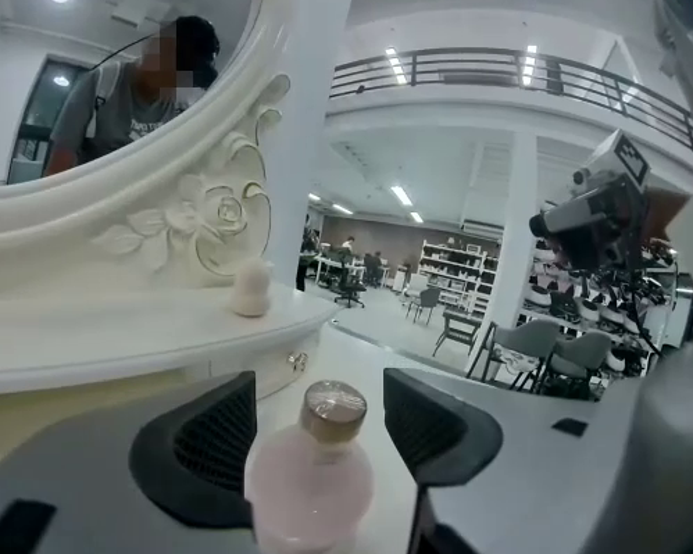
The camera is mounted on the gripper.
By what amount is the point at (425, 145) deeper than the point at (293, 203) in centimeters?
192.3 cm
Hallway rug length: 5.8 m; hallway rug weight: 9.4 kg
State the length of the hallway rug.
The hallway rug is 5.8 m long.
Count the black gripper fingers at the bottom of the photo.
Two fingers
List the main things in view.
Bottle, gripper fingers, mirror, vanity, chairs, shelves, railing, ceiling lights, people
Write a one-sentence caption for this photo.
A gripper with black fingers is positioned around a pale pink bottle beside an ornate white vanity in a large, bright room.
